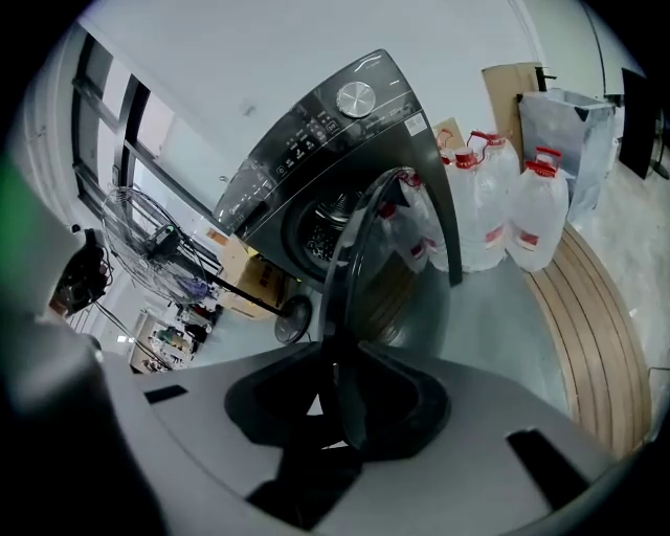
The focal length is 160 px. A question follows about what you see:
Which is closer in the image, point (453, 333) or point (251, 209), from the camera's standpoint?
point (251, 209)

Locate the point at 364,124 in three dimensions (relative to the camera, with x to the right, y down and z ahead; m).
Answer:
(0.048, -0.254, 0.223)

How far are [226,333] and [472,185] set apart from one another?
116.36 inches

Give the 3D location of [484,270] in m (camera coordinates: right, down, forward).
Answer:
(0.679, 0.016, 0.583)

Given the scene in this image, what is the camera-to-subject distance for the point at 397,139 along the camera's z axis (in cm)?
24.0

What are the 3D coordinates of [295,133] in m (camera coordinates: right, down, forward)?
(-0.078, -0.247, 0.237)

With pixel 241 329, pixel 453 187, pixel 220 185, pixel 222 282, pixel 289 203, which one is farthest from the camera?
pixel 241 329

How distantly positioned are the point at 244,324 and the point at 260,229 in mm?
1862

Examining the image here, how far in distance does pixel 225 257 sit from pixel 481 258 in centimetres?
199.8

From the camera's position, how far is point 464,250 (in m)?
0.540

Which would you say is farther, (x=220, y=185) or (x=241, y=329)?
(x=241, y=329)

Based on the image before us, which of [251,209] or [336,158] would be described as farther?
[251,209]

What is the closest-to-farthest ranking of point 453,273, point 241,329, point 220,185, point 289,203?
1. point 289,203
2. point 453,273
3. point 220,185
4. point 241,329

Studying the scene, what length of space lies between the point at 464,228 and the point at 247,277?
1438 mm

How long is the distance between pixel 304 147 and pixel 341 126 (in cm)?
8.0

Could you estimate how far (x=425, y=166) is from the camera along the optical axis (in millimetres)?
274

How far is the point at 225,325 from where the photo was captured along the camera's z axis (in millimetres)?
2213

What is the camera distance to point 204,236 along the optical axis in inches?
70.39

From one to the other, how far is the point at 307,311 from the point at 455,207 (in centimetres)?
111.4

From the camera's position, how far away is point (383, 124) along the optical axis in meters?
0.221

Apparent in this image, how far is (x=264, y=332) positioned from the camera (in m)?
1.429

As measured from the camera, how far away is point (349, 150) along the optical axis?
0.856ft

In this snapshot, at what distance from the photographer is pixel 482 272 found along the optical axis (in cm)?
58.8
